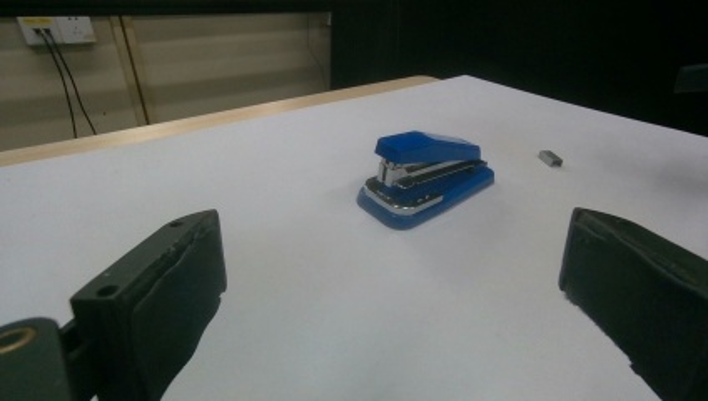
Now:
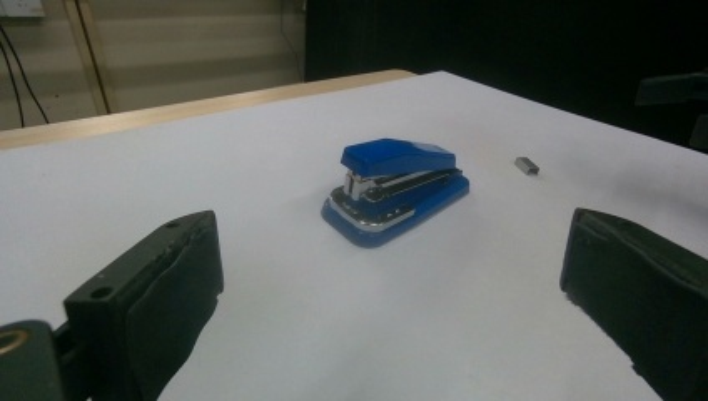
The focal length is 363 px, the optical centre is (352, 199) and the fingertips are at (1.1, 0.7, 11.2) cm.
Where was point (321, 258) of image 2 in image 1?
[358, 238]
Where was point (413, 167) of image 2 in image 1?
[441, 157]
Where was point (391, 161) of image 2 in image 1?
[421, 150]
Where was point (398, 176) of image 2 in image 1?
[427, 165]
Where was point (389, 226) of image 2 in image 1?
[420, 210]
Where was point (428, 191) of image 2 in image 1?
[455, 180]
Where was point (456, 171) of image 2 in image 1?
[481, 162]
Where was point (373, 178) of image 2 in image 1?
[404, 166]
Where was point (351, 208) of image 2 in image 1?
[384, 194]
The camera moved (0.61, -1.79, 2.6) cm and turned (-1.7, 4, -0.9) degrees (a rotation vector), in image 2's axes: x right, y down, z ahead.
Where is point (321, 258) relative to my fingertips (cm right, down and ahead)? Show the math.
Match in image 1: (358, 238)
Lens distortion: small
Corrected for the turn = (358, 238) rotated by (1.7, -4, 0.9) degrees = (332, 227)
Parallax in y = 227 - 258 = -31 px
Pixels from centre = 227 - 199 = 28 px
Depth = (focal length * move down - pixels from centre * move ahead) / parallax = (363 * (-1.79) - 28 * 2.6) / (-31) = (-649.77 - 72.8) / (-31) = -722.57 / (-31) = 23.3 cm
Right of the camera = (x - centre x) * depth / focal length = (321 - 352) * 23.3 / 363 = -2.0 cm
Down from the camera = (y - centre y) * depth / focal length = (258 - 199) * 23.3 / 363 = 3.8 cm
From the fingertips = (right, down, depth) - fingertips = (-2.0, 3.8, 23.3) - (1.1, 0.7, 11.2) = (-3.1, 3.1, 12.1) cm
Between the fingers? no
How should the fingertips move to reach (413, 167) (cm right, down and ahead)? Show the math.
Match in image 1: (441, 157)
Lens distortion: small
Corrected for the turn = (441, 157) rotated by (1.7, -4, 0.9) degrees = (416, 148)
Parallax in y = 148 - 167 = -19 px
Pixels from centre = 148 - 199 = -51 px
Depth = (focal length * move down - pixels from centre * move ahead) / parallax = (363 * (-1.79) - (-51) * 2.6) / (-19) = (-649.77 - (-132.6)) / (-19) = -517.17 / (-19) = 27.2 cm
Right of the camera = (x - centre x) * depth / focal length = (413 - 352) * 27.2 / 363 = 4.6 cm
Down from the camera = (y - centre y) * depth / focal length = (167 - 199) * 27.2 / 363 = -2.4 cm
From the fingertips = (right, down, depth) - fingertips = (4.6, -2.4, 27.2) - (1.1, 0.7, 11.2) = (3.5, -3.1, 16.0) cm
Between the fingers? no
